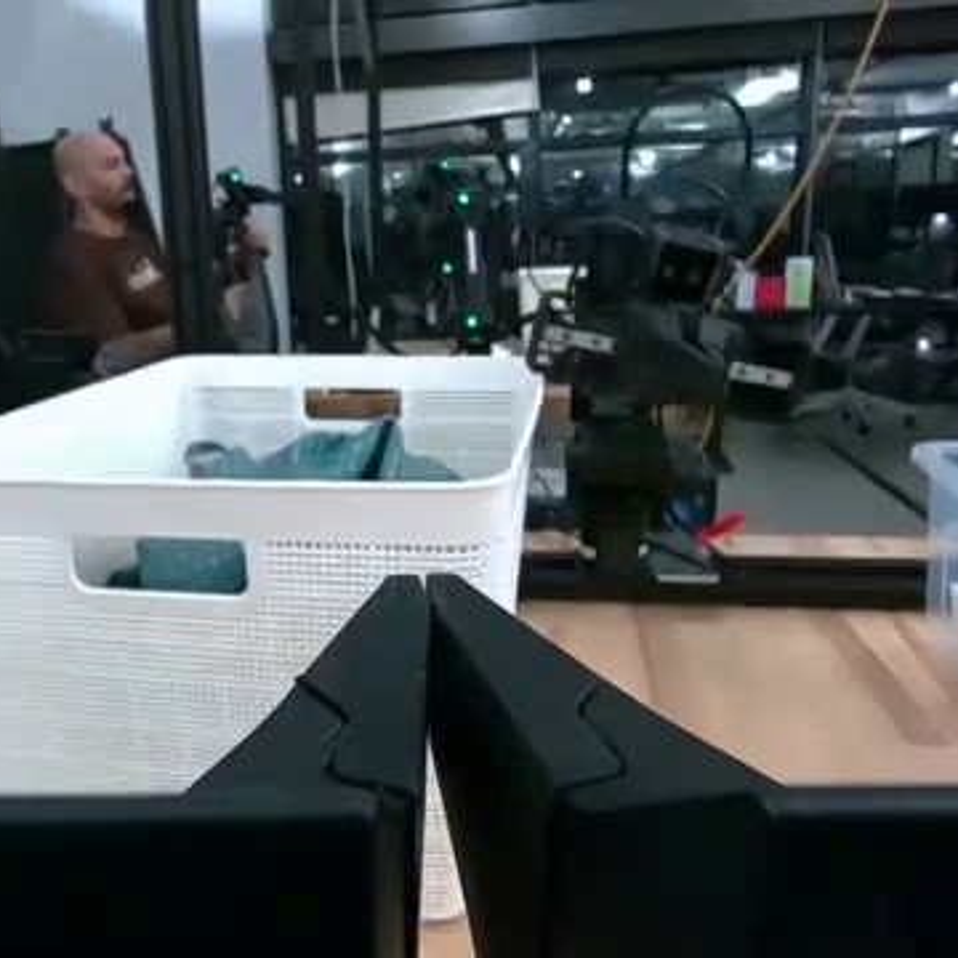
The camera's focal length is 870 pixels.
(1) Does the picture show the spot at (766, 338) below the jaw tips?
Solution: no
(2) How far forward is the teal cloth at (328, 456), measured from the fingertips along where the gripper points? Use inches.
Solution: 11.5 in
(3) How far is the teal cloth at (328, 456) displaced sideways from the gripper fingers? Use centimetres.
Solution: 2.6 cm left
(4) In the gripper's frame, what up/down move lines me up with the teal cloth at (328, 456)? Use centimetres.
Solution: 7.9 cm down
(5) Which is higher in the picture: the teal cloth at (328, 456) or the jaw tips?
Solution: the teal cloth at (328, 456)
